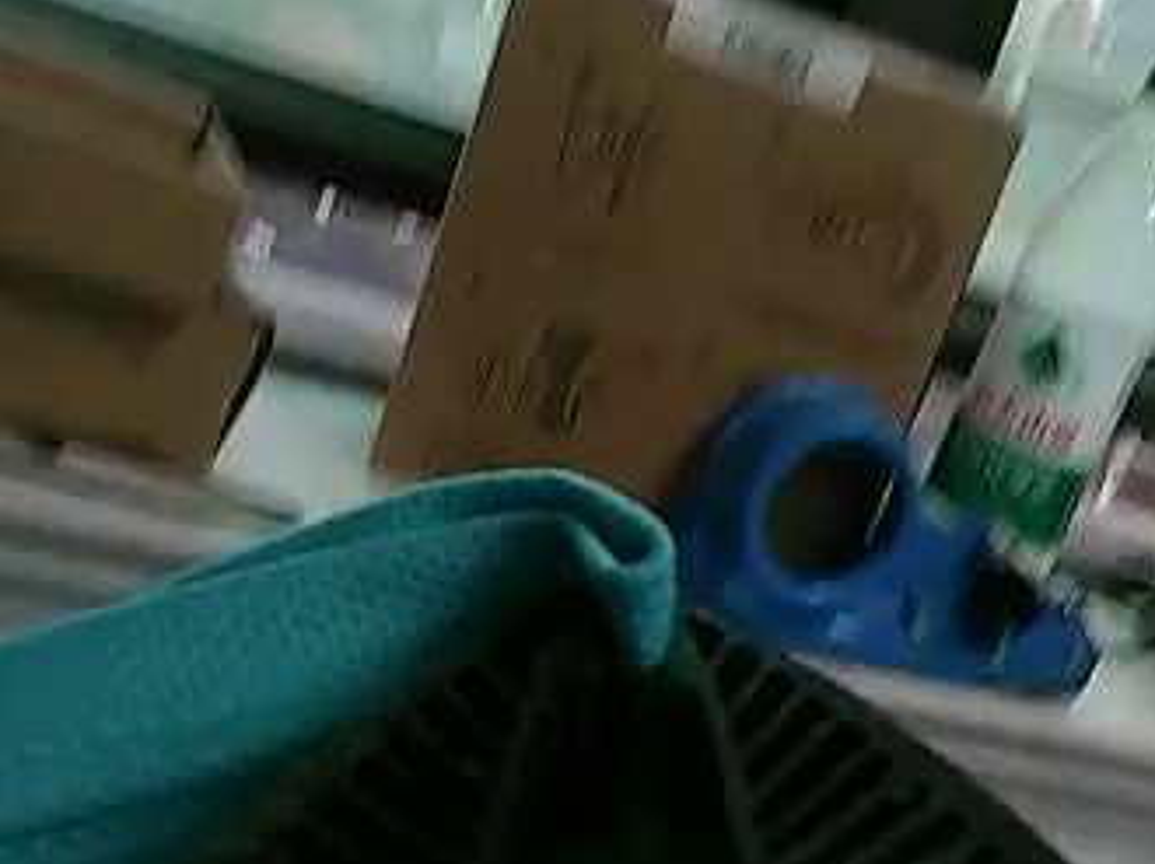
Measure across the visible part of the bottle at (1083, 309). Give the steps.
Real size ≈ 5.9 cm
Edges: (1014, 279), (1152, 339)
Size in pixels = √((1152 − 1014)² + (339 − 279)²) = 150 px
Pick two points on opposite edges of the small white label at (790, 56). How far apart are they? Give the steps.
Real size ≈ 6.9 cm
Edges: (674, 11), (863, 85)
Size in pixels = √((863 − 674)² + (85 − 11)²) = 203 px
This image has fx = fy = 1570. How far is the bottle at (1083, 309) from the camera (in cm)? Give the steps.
Distance from the camera = focal length × real size ÷ size in pixels = 1570 × 5.9 ÷ 150 = 61.8 cm
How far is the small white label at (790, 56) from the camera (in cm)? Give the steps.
Distance from the camera = focal length × real size ÷ size in pixels = 1570 × 6.9 ÷ 203 = 53.4 cm
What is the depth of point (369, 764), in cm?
10.7
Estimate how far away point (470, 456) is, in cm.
55.5
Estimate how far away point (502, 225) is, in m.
0.537
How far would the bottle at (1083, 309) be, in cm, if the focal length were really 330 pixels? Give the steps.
Distance from the camera = focal length × real size ÷ size in pixels = 330 × 5.9 ÷ 150 = 13.0 cm
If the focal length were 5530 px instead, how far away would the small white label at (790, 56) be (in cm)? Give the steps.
Distance from the camera = focal length × real size ÷ size in pixels = 5530 × 6.9 ÷ 203 = 188.0 cm
